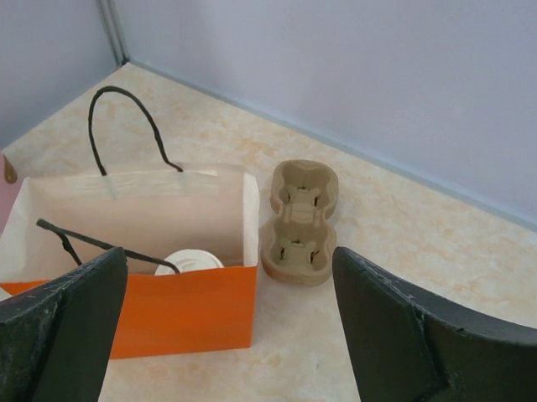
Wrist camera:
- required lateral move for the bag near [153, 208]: Left.
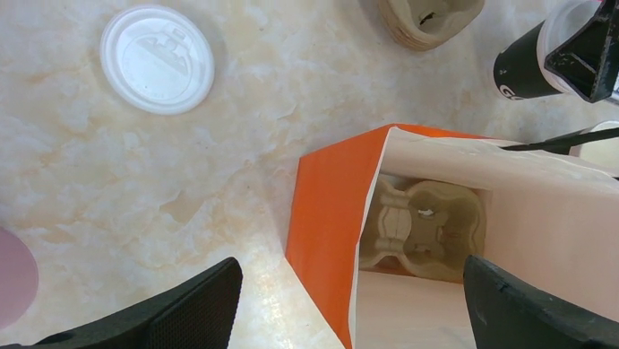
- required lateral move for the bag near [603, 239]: Right.
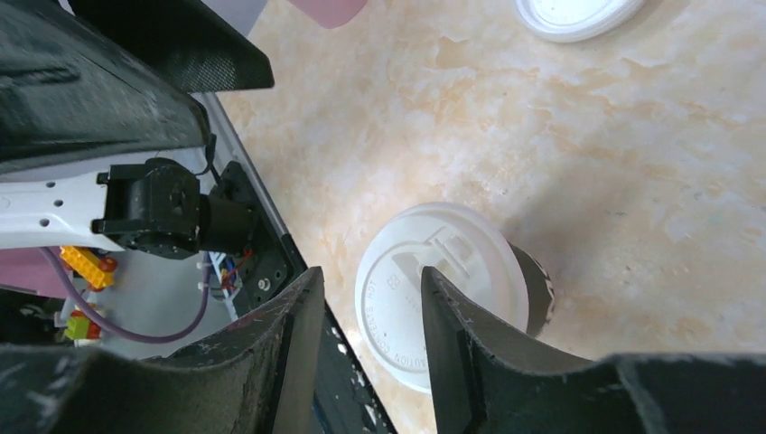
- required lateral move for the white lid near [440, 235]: Right.
